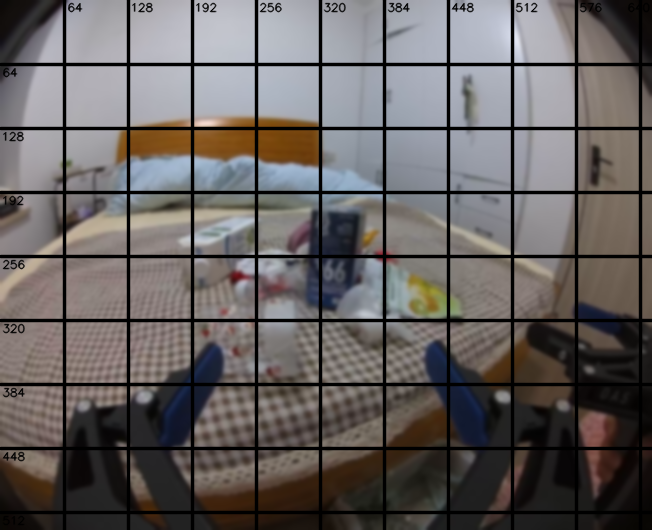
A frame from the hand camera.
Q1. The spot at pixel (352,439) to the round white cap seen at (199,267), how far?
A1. 30.8 cm

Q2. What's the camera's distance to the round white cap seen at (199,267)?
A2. 34.7 cm

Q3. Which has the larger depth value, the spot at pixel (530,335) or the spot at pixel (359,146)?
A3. the spot at pixel (359,146)

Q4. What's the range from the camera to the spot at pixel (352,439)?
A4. 19.5 cm

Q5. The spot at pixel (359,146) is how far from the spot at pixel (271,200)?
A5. 168.3 cm

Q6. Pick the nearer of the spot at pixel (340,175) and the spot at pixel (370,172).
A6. the spot at pixel (340,175)

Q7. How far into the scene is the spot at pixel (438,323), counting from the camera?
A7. 31.8 cm

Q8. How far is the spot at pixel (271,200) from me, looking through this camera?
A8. 100.6 cm

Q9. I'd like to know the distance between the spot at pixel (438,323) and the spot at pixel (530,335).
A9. 19.8 cm

